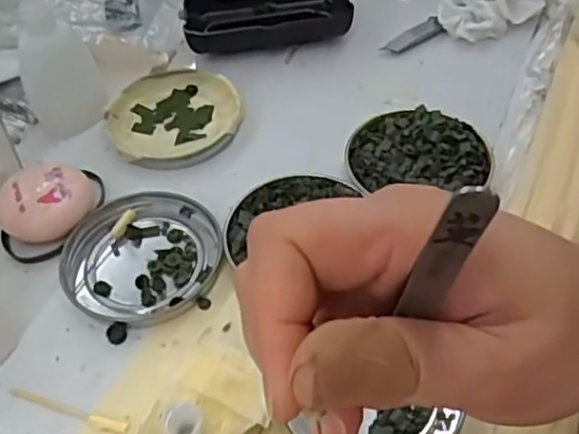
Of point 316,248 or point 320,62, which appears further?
point 320,62

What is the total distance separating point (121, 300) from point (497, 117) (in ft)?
0.792

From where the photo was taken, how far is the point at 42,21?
371 millimetres

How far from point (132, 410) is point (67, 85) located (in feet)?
0.687

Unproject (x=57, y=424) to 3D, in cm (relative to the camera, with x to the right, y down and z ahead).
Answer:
(-10.0, 9.0, 29.8)

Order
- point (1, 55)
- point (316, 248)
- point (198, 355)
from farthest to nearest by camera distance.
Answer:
point (1, 55)
point (198, 355)
point (316, 248)

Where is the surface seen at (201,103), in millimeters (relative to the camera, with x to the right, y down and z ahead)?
(-55, -71, 430)

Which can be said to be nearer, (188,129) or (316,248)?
(316,248)

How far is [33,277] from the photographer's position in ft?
1.137

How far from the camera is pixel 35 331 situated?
0.327 meters

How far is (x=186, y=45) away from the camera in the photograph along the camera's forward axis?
44.6cm

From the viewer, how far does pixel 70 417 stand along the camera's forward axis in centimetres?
30.0

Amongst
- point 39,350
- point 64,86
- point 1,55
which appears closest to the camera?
point 39,350

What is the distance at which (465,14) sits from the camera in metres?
0.452

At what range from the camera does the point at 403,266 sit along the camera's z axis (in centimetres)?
16.6

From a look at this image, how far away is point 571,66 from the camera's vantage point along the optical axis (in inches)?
16.92

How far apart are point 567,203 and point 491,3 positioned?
16.7 cm

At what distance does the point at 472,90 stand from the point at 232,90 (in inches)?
5.86

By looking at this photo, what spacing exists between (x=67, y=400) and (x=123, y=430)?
0.032 metres

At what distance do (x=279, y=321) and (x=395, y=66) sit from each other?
12.47 inches

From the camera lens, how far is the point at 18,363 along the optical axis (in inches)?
12.51

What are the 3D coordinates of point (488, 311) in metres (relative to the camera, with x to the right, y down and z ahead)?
(0.049, 0.023, 0.170)

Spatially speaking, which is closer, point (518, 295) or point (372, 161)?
point (518, 295)
